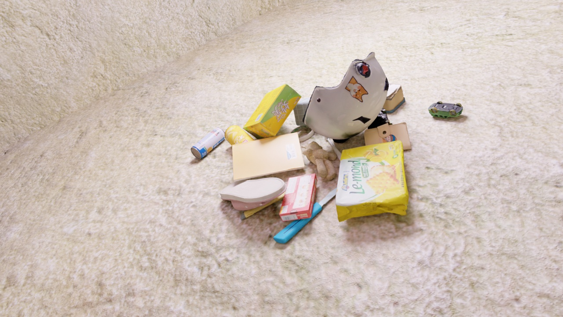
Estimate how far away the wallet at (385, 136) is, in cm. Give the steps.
Edges: (364, 139), (409, 136)
Actual size ≈ 12.0 cm
Apparent size = √((409 − 364)² + (139 − 136)²) = 45 px
Focal length ≈ 400 px
Distance = focal length × actual size / apparent size = 400 × 12.0 / 45 = 106.7 cm
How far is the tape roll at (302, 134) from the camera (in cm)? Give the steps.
Edges: (297, 126), (309, 138)
Actual size ≈ 5.4 cm
Apparent size = √((309 − 297)² + (138 − 126)²) = 17 px
Distance = focal length × actual size / apparent size = 400 × 5.4 / 17 = 127.1 cm
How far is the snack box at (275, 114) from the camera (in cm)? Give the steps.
Edges: (290, 86), (255, 136)
Actual size ≈ 20.0 cm
Apparent size = √((290 − 255)² + (136 − 86)²) = 61 px
Distance = focal length × actual size / apparent size = 400 × 20.0 / 61 = 131.1 cm
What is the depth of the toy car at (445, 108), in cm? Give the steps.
Edges: (428, 108), (462, 111)
Actual size ≈ 9.4 cm
Apparent size = √((462 − 428)² + (111 − 108)²) = 34 px
Distance = focal length × actual size / apparent size = 400 × 9.4 / 34 = 110.6 cm
